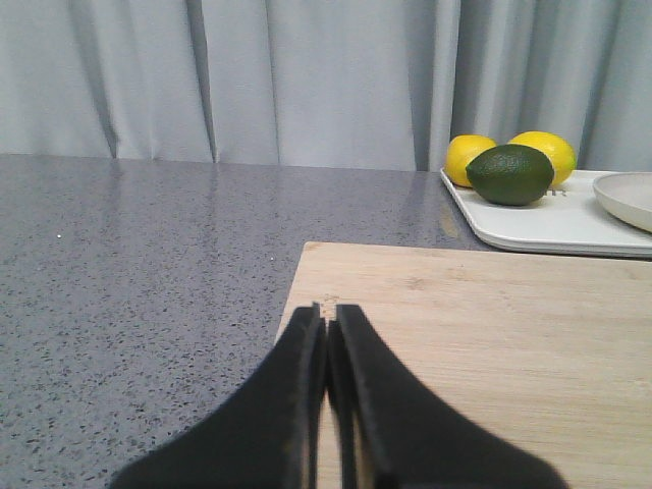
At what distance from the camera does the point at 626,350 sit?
26.6 cm

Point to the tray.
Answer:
(531, 226)

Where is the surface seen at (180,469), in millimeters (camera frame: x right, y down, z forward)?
(-17, 29, 58)

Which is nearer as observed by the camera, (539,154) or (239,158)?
(539,154)

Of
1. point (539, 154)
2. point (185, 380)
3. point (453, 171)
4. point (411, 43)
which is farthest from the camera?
point (411, 43)

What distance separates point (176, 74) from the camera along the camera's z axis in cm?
66.3

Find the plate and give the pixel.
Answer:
(627, 200)

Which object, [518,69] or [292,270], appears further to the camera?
[518,69]

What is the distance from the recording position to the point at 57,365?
0.267 m

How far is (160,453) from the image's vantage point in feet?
0.203

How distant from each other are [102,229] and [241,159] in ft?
0.909

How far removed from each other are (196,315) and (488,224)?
0.300 metres

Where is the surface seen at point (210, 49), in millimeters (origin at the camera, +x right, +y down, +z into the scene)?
(-150, -222, 647)

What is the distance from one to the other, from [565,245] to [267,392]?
1.310 feet

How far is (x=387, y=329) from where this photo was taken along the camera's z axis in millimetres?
278

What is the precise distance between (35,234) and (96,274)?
0.376ft

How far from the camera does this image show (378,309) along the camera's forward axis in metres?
0.298

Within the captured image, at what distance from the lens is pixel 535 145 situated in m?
0.587

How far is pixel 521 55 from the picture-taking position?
69.7 cm
